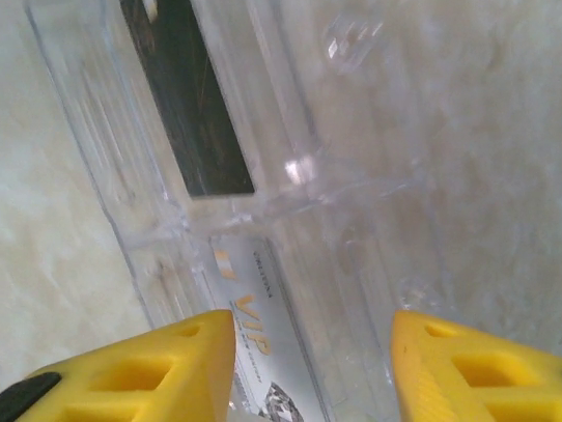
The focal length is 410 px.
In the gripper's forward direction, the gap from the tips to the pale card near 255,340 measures 4.1 cm.
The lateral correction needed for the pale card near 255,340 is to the left.
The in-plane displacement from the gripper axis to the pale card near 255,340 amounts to 2.2 cm to the left and 4.8 cm down.
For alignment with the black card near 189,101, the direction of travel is left.
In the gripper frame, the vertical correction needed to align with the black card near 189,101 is 3.6 cm up.
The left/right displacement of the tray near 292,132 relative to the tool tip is 1.0 cm to the left.
